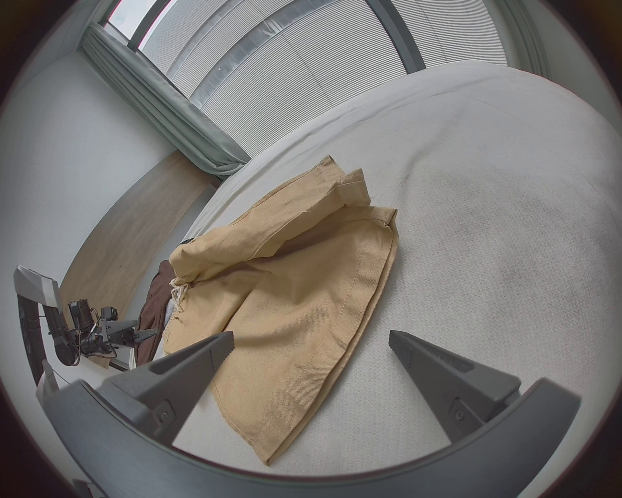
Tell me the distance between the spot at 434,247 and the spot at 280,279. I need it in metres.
0.136

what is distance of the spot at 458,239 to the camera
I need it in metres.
0.094

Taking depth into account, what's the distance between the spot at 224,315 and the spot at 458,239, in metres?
0.238

